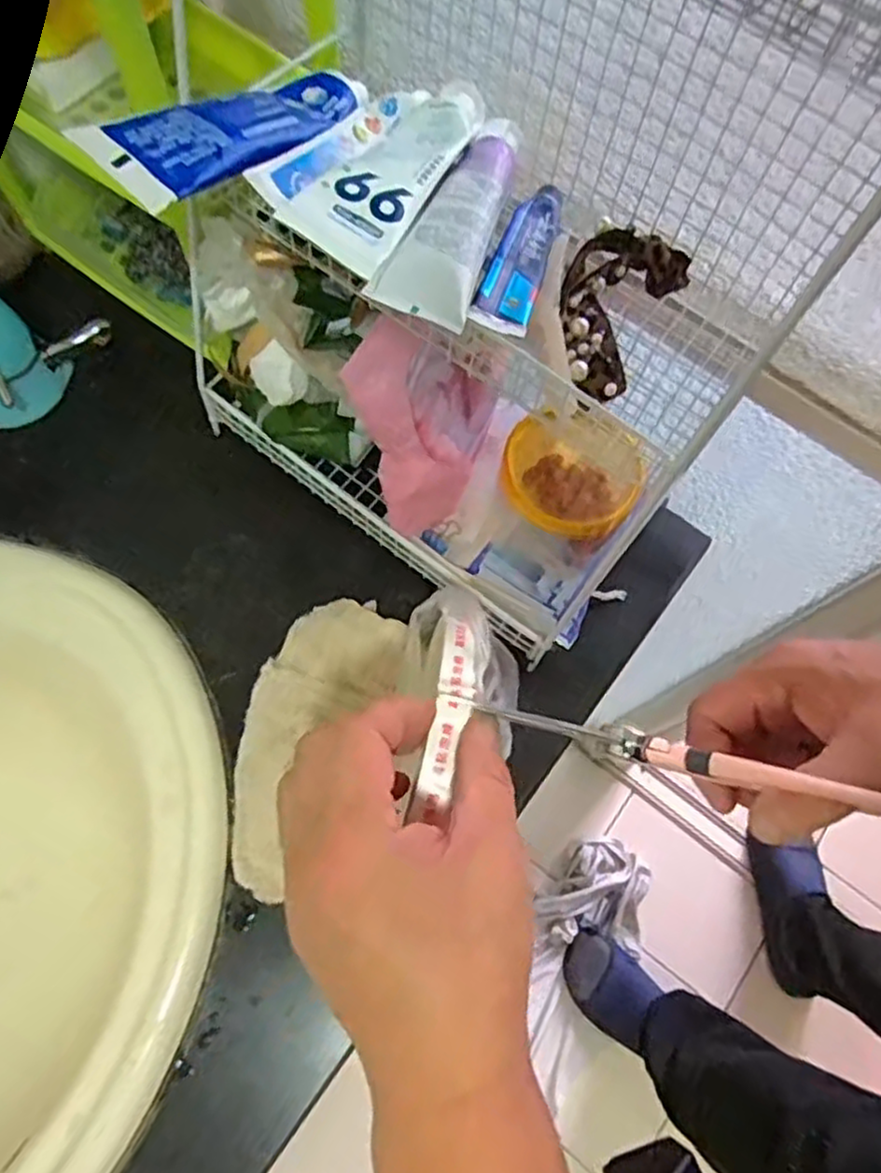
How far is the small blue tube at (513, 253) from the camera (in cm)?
36.6
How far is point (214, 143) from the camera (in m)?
0.343
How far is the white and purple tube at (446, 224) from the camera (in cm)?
35.7
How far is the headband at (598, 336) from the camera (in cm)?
37.9
